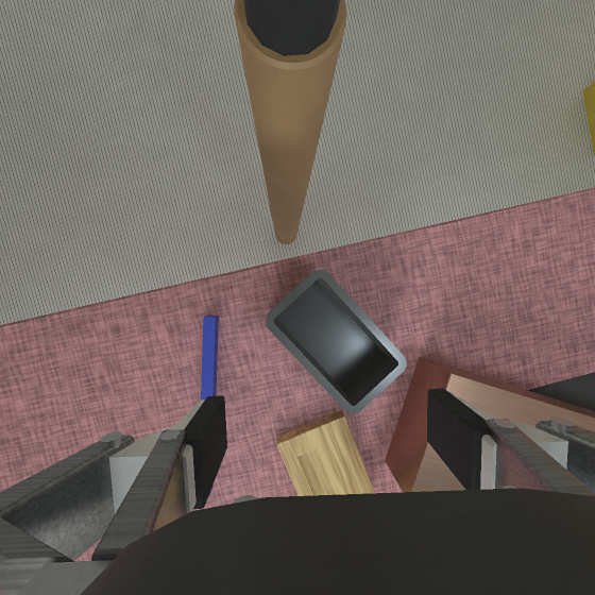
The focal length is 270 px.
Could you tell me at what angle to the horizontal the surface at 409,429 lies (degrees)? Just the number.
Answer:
90
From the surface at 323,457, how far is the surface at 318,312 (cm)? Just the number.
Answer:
12.7
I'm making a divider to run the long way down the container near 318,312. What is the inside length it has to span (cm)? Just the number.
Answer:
9.0
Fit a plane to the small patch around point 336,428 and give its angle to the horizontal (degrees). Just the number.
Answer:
0
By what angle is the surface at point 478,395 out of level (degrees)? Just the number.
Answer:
0
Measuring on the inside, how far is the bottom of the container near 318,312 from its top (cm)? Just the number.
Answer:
3.7
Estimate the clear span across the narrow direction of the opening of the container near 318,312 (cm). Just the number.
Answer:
4.9
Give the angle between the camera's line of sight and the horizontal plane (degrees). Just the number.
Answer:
87
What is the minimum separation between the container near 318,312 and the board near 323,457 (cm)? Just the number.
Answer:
1.7
